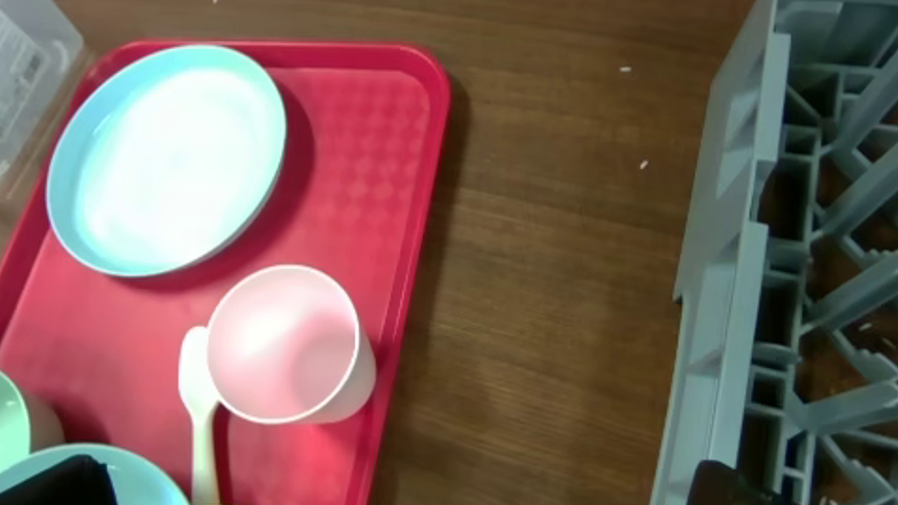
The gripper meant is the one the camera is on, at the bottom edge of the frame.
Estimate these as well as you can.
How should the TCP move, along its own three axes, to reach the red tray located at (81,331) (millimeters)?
213 left; 140 down; 280 forward
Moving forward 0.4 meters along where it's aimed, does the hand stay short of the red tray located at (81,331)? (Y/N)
N
